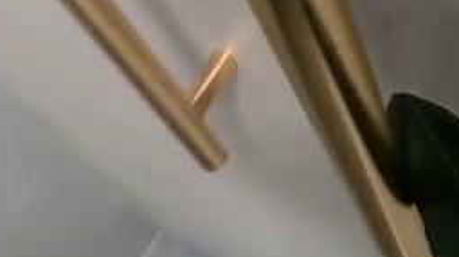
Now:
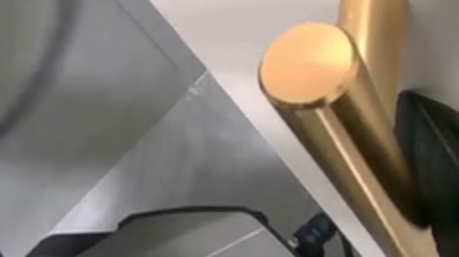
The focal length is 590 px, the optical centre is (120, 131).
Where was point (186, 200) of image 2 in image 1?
out of view
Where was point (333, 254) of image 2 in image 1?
out of view
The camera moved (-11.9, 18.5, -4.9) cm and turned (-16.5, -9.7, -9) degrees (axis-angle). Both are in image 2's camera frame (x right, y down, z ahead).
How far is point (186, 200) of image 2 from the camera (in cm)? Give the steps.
Match in image 1: out of view, so can't triangulate
Depth by eye ≈ 90.7 cm
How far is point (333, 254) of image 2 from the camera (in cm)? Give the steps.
Match in image 1: out of view, so can't triangulate
Depth by eye ≈ 72.1 cm
